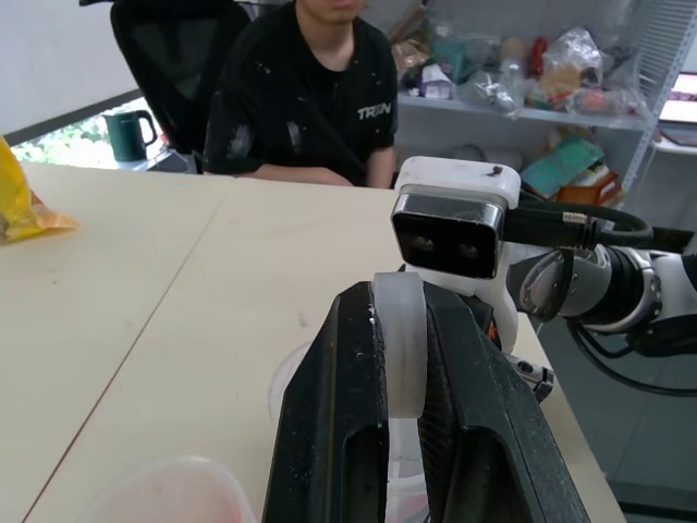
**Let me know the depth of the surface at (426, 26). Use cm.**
Looks like 150.9 cm.

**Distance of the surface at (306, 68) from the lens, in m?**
The depth is 0.859 m.

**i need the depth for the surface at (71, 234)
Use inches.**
Roughly 20.3 in.

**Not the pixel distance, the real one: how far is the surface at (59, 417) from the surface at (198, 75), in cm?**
Around 86.8 cm.

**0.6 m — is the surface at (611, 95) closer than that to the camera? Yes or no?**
no

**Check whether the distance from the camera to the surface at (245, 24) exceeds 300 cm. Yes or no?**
no

